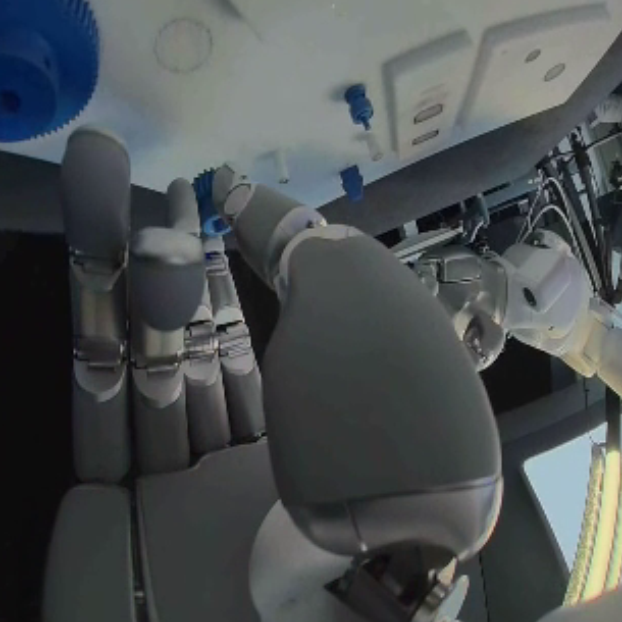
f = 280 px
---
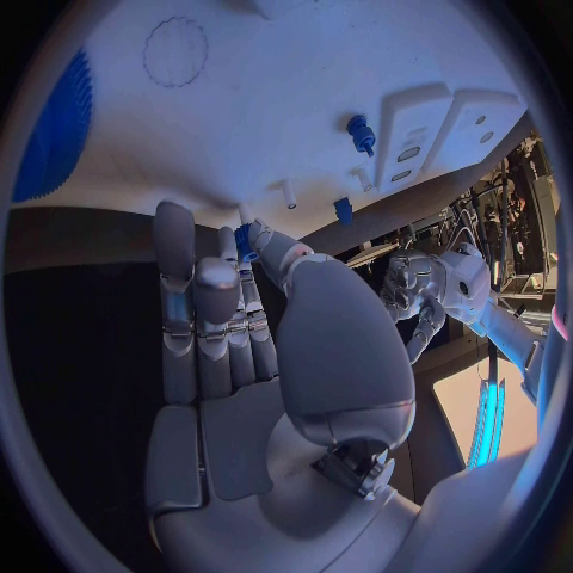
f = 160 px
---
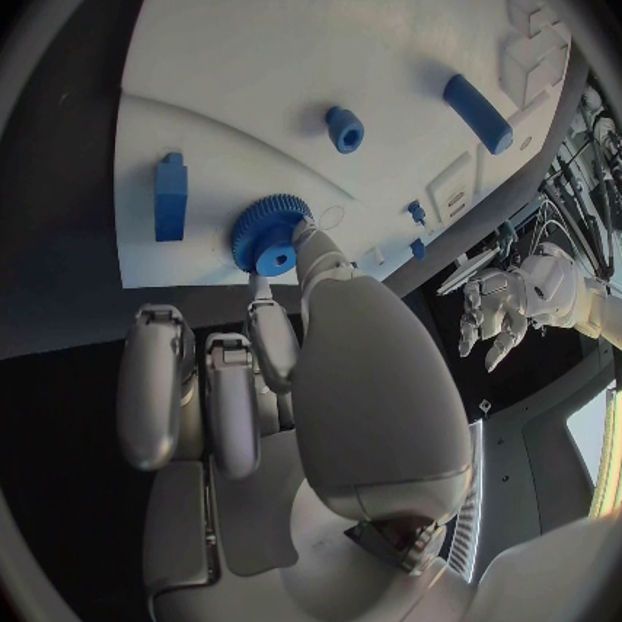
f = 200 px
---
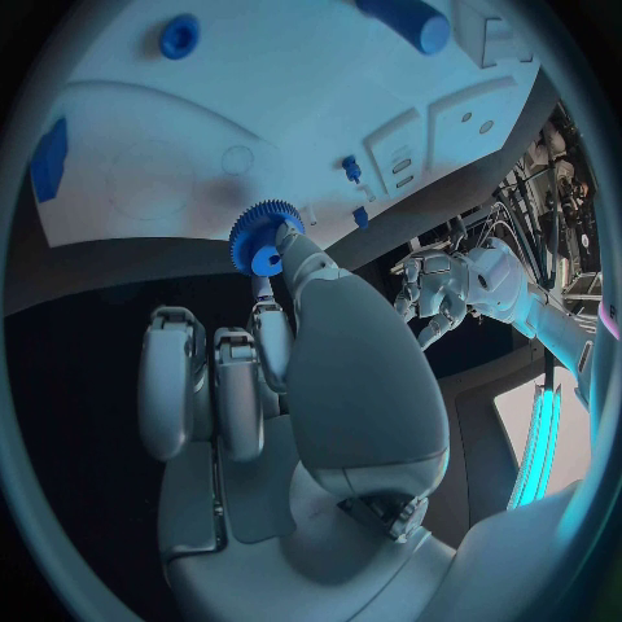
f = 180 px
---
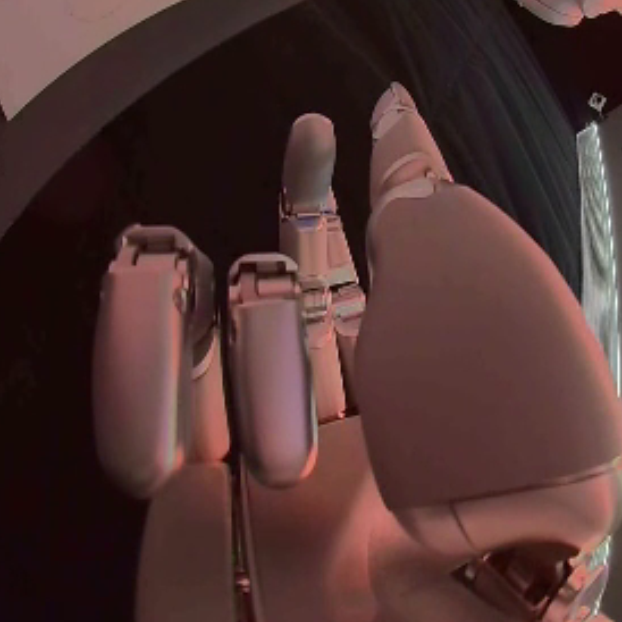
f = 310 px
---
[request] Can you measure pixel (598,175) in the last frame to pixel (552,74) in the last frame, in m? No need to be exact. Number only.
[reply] 0.95
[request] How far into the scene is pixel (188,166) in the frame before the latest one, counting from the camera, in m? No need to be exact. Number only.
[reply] 0.08
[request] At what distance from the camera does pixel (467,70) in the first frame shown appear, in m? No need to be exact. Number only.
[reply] 0.14
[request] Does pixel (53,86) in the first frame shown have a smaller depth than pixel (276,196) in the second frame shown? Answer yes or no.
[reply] Yes.
